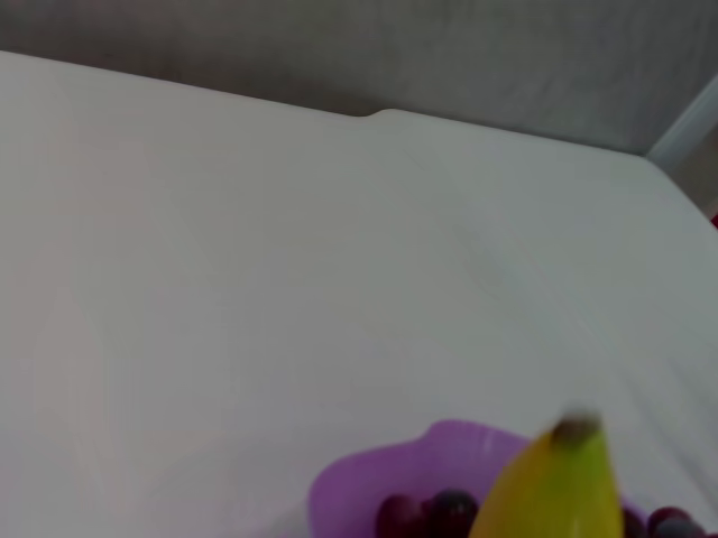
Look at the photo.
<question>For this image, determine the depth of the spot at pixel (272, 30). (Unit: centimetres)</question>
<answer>About 50.6 cm.</answer>
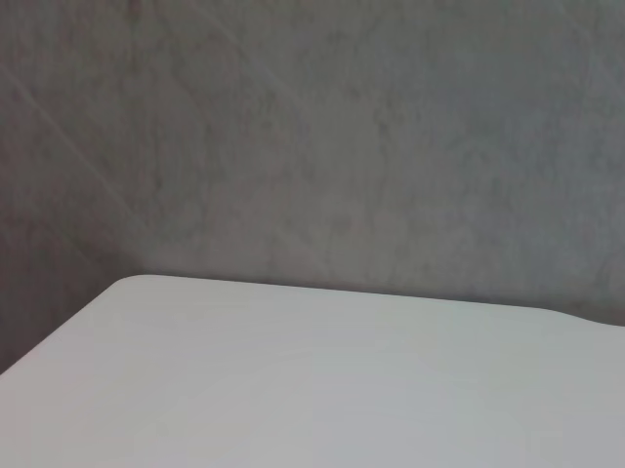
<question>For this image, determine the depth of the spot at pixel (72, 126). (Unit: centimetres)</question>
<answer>About 54.8 cm.</answer>
